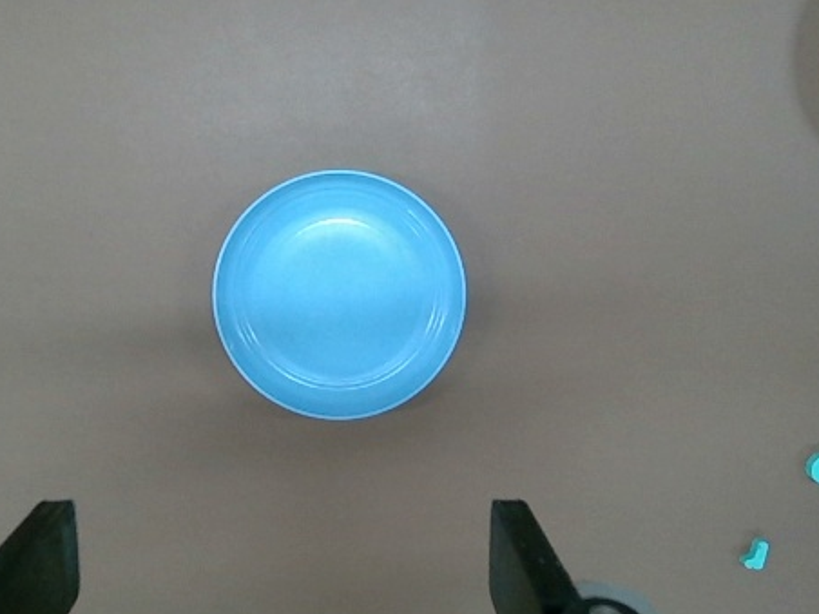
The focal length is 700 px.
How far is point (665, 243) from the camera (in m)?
0.568
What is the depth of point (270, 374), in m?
0.564
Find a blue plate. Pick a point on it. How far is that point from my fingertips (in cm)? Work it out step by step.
Where the fingertips would meet: pixel (285, 516), depth ≈ 16.4 cm
Blue plate: pixel (337, 287), depth ≈ 56.5 cm
Ahead = object depth - fingertip depth = 56.5 - 16.4 = 40.1 cm
Right of the fingertips ≈ 1.7 cm
Down from the fingertips ≈ -3.3 cm
Total distance = sqrt(ahead^2 + right^2 + down^2) = sqrt(40.1^2 + 1.7^2 + (-3.3)^2) = 40.3 cm
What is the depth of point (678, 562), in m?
0.596
